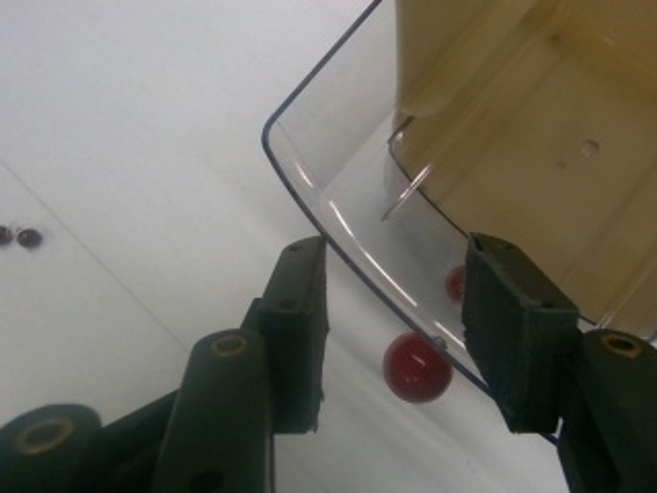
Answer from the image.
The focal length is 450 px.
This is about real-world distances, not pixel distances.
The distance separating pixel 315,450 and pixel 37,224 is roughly 0.209 metres.
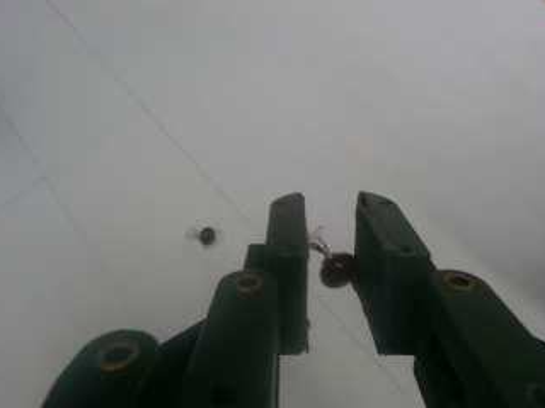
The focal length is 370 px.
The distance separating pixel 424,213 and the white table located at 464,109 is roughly 0.088 metres.
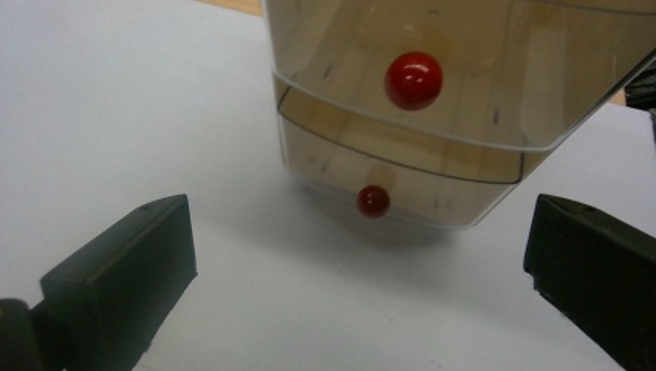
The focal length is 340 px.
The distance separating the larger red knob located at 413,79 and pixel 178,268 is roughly 0.082 metres.
